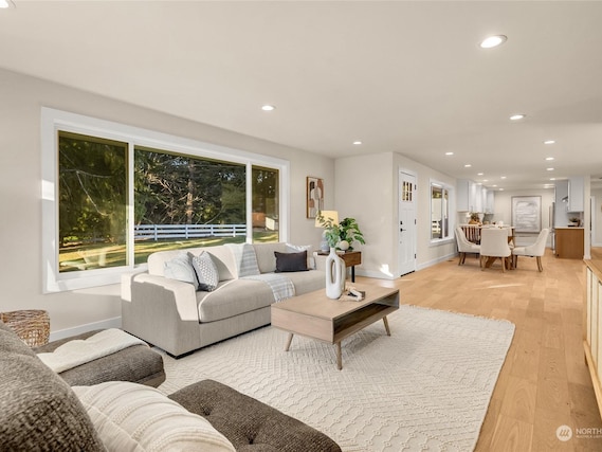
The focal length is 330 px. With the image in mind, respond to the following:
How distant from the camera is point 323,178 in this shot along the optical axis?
21.1ft

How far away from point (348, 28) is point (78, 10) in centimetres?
165

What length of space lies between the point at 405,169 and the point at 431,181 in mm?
1694

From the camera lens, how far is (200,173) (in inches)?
175

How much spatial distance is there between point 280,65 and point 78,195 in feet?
7.84

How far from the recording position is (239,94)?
3237 mm

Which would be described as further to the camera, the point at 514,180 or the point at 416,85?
the point at 514,180

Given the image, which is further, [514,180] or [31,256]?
[514,180]

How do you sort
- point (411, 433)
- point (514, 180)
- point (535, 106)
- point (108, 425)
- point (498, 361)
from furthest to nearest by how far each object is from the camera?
point (514, 180), point (535, 106), point (498, 361), point (411, 433), point (108, 425)

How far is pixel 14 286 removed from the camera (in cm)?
276

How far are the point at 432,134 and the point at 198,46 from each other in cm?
361

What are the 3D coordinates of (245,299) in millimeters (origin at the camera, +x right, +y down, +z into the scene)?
(-532, 703, 3162)

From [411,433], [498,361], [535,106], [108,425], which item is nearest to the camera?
[108,425]

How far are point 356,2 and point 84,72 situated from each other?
7.57ft

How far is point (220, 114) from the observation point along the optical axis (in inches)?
152

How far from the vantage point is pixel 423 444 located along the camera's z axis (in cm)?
171

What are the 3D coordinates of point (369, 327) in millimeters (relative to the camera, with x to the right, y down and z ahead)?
(712, 1055, 3431)

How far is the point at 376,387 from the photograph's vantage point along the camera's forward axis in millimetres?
2235

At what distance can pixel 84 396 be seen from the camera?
721mm

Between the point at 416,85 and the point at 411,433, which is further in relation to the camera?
the point at 416,85

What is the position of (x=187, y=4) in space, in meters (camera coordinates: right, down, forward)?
(-0.66, -1.29, 1.92)

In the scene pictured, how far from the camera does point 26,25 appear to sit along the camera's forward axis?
6.92ft

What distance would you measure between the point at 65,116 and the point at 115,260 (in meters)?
1.51
